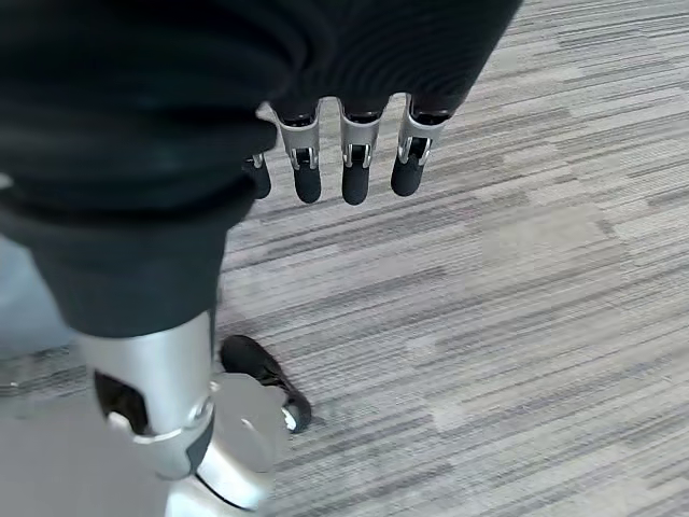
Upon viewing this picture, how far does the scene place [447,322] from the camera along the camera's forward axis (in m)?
0.55

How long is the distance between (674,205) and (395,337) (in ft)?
1.94

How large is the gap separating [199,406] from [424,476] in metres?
0.43

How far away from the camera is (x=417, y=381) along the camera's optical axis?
0.52 meters

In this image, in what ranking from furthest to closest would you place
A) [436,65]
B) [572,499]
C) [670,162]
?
[670,162] → [572,499] → [436,65]

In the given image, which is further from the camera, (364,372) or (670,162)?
(670,162)

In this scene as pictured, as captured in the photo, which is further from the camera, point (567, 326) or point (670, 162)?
point (670, 162)

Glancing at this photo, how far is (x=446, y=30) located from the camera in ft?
0.22

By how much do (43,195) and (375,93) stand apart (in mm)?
81

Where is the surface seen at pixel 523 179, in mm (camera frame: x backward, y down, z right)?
(-643, -183, 370)

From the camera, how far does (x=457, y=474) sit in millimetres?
483

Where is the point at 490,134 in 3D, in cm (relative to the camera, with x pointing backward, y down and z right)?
(-67.8, -28.3, 32.3)

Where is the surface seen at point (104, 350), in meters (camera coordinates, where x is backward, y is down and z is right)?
(-0.106, 0.023, -0.070)

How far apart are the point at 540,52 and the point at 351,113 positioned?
0.92 meters

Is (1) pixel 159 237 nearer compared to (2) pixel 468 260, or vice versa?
(1) pixel 159 237

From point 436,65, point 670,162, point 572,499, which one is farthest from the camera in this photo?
point 670,162

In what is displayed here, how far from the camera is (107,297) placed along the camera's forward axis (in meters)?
0.09

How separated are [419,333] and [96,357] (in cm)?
49.2

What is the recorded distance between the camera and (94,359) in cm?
11.0

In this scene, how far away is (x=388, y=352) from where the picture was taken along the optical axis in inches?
21.01

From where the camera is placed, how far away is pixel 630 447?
48.7 centimetres

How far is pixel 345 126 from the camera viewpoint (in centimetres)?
13.3

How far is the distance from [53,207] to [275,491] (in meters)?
0.50
